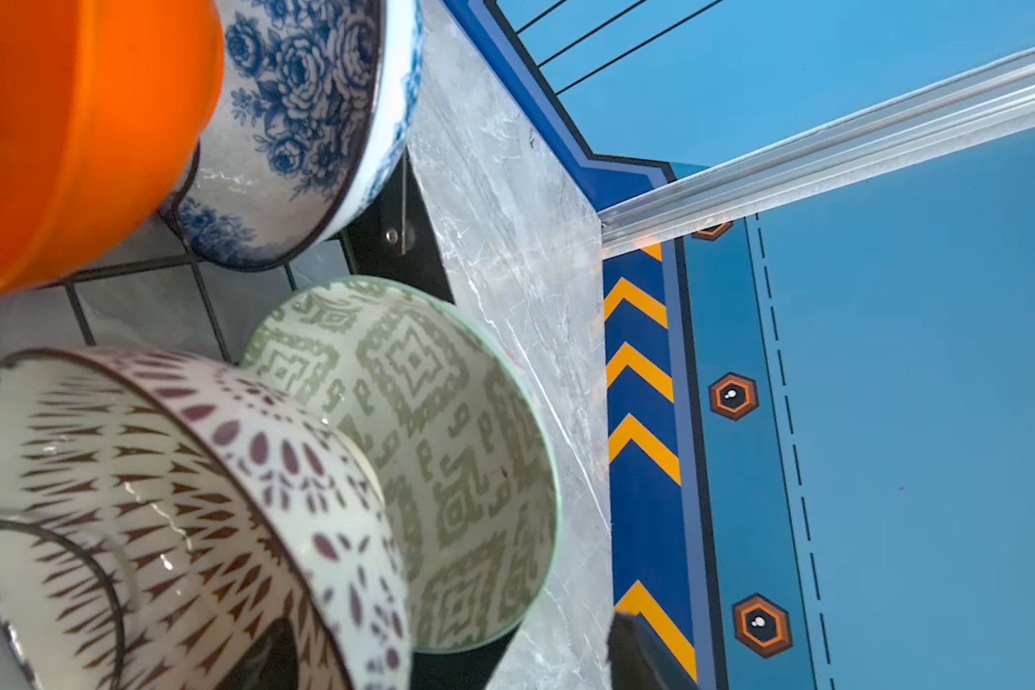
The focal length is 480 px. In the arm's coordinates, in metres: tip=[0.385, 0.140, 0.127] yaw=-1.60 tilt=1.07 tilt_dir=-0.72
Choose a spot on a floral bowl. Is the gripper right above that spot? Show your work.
Floral bowl: at (220, 502)
Going straight down, the gripper lands at: (252, 598)
Gap right in the image ≈ -0.012 m
Gap up in the image ≈ 0.026 m
Image right, in the arm's axes = (cos(yaw), sin(yaw)) = (cos(-1.60), sin(-1.60)) = (-0.029, -1.000)
Image up, in the arm's axes = (-sin(yaw), cos(yaw)) = (1.000, -0.029)
Move = gap right × image right + gap up × image up = -0.012 × (-0.029, -1.000) + 0.026 × (1.000, -0.029) = (0.026, 0.011) m
Goal = tip + move = (0.385, 0.140) + (0.026, 0.011) = (0.411, 0.151) m
Distance to move = √(0.026² + 0.011²) = 0.028 m
Lined up (within 0.02 m)? 0.028 ≥ 0.02, so no
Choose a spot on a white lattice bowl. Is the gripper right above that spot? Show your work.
White lattice bowl: at (367, 348)
Going straight down, the gripper lands at: (252, 598)
Gap right in the image ≈ 0.035 m
Gap up in the image ≈ 0.079 m
Image right, in the arm's axes = (cos(yaw), sin(yaw)) = (cos(-1.60), sin(-1.60)) = (-0.029, -1.000)
Image up, in the arm's axes = (-sin(yaw), cos(yaw)) = (1.000, -0.029)
Move = gap right × image right + gap up × image up = 0.035 × (-0.029, -1.000) + 0.079 × (1.000, -0.029) = (0.078, -0.037) m
Goal = tip + move = (0.385, 0.140) + (0.078, -0.037) = (0.463, 0.103) m
Distance to move = √(0.078² + (-0.037)²) = 0.086 m
Lined up (within 0.02 m)? 0.086 ≥ 0.02, so no
